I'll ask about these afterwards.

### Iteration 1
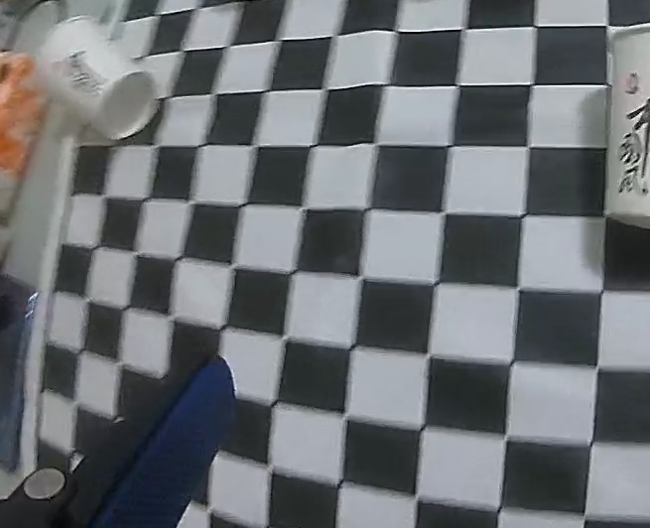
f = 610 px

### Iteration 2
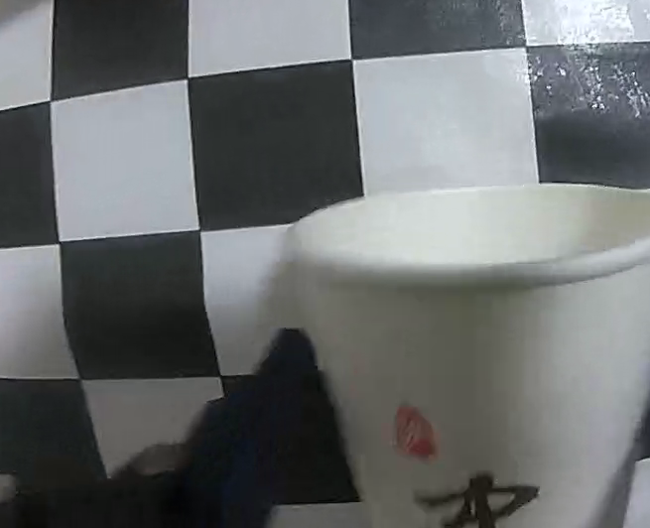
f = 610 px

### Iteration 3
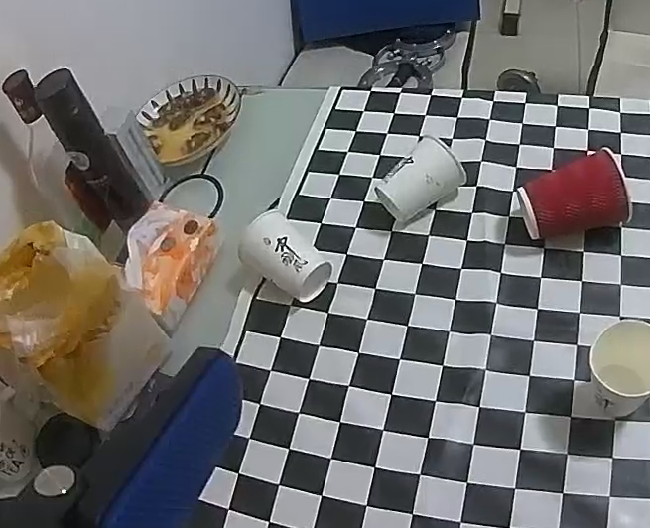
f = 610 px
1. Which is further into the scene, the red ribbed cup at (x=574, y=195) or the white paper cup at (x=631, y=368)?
the red ribbed cup
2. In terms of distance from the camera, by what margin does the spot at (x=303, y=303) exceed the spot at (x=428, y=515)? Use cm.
~16.0 cm
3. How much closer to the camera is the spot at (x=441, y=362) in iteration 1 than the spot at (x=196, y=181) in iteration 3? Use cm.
52.9 cm
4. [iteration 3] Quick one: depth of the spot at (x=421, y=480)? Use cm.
~55.8 cm
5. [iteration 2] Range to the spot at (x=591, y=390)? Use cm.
~8.7 cm
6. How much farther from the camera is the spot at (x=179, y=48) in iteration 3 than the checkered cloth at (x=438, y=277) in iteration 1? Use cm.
67.2 cm
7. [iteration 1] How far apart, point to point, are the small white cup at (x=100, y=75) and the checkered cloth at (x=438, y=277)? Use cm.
~27.9 cm
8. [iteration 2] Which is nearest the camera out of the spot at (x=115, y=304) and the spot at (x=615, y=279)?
the spot at (x=615, y=279)
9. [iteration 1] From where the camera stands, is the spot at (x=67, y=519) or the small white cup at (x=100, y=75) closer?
the spot at (x=67, y=519)
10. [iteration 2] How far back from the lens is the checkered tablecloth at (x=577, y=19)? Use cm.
~14.0 cm
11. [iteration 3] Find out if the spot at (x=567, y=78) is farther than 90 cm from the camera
yes
